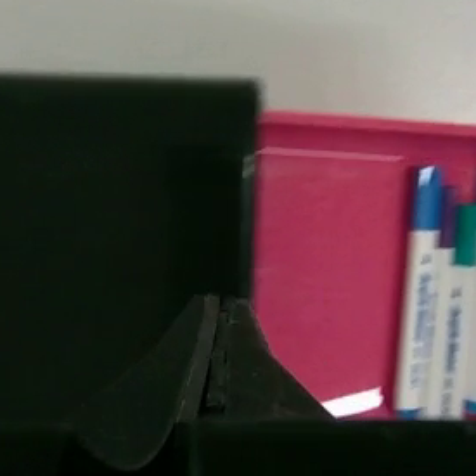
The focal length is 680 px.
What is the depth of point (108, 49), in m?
0.43
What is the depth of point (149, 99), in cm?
26.5
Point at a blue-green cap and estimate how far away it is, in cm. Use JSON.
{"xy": [466, 257], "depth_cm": 32.4}
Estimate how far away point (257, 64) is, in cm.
43.1
